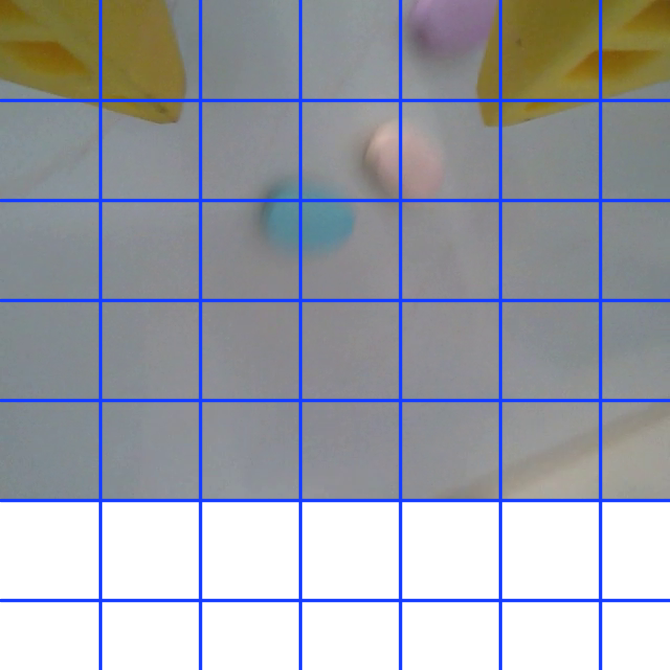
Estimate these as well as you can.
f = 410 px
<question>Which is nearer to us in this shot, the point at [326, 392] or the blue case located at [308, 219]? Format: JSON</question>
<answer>{"value": "blue case located at [308, 219]"}</answer>
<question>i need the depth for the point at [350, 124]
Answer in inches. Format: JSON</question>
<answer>{"value_in": 10.9}</answer>
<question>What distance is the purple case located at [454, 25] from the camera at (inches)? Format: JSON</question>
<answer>{"value_in": 11.2}</answer>
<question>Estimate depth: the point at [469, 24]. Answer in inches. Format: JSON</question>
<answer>{"value_in": 11.4}</answer>
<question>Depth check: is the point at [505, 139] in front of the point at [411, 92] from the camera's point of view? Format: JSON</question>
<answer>{"value": false}</answer>
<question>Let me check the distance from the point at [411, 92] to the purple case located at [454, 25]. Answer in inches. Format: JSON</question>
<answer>{"value_in": 2.1}</answer>
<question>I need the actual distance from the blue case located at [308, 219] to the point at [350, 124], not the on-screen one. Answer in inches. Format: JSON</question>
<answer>{"value_in": 2.8}</answer>
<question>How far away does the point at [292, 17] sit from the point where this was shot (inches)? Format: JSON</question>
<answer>{"value_in": 9.6}</answer>
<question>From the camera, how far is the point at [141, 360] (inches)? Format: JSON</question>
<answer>{"value_in": 10.7}</answer>
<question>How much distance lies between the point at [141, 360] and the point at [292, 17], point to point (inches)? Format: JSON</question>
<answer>{"value_in": 9.3}</answer>
